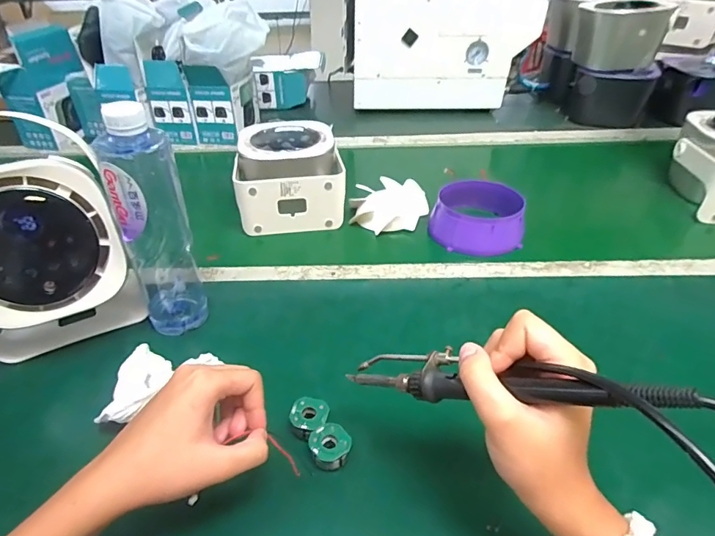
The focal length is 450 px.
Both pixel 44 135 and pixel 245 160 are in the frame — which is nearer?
pixel 245 160

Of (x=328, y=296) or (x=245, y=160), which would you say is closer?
(x=328, y=296)

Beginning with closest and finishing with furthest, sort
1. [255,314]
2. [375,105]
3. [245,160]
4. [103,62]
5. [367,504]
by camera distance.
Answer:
[367,504], [255,314], [245,160], [103,62], [375,105]

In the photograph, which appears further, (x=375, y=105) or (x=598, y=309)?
(x=375, y=105)

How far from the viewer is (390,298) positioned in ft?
1.697

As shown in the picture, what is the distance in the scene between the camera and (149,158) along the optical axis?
1.183ft

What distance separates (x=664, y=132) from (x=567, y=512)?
940 mm

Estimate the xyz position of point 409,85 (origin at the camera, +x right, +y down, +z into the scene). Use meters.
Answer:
(0.109, -0.395, 1.014)

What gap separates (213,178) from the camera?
0.953 metres

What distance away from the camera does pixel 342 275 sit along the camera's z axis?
0.562m

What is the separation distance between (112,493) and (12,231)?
0.261 metres

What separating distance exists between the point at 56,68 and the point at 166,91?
23.9cm

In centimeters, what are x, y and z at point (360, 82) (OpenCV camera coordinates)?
(0.3, -40.1, 100.5)

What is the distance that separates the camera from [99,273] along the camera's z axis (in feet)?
1.371

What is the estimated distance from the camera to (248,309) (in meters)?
0.482

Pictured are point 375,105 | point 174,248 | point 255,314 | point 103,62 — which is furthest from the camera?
point 375,105

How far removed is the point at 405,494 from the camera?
1.098ft

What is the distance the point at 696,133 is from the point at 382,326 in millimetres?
601

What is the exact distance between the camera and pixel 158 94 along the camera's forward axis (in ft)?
2.809

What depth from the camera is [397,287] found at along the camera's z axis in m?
0.538

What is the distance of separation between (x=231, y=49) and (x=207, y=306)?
0.543m

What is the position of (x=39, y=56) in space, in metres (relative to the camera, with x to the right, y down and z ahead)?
(-0.598, -0.396, 0.825)

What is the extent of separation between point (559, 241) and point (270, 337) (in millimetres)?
910
